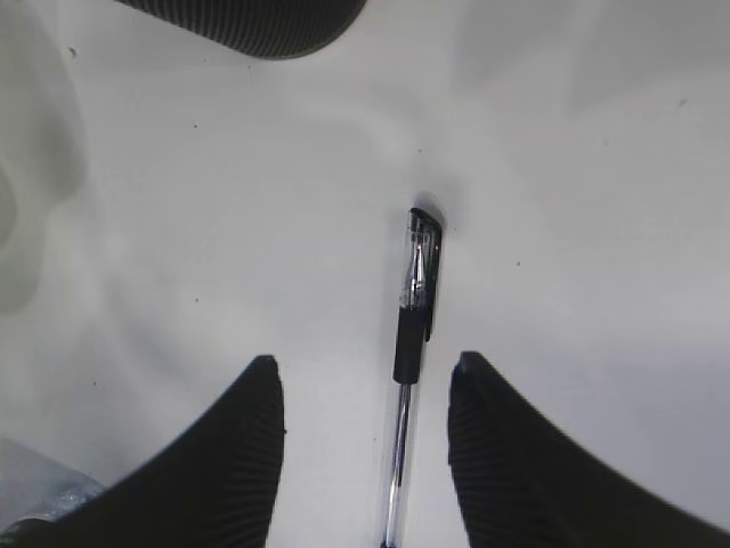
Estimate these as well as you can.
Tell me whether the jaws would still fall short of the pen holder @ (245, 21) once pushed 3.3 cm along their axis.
yep
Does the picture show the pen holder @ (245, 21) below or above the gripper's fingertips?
above
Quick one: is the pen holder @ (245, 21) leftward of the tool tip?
yep
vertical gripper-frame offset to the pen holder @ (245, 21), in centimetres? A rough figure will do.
7 cm up
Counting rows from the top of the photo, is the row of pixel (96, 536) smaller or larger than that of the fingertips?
larger
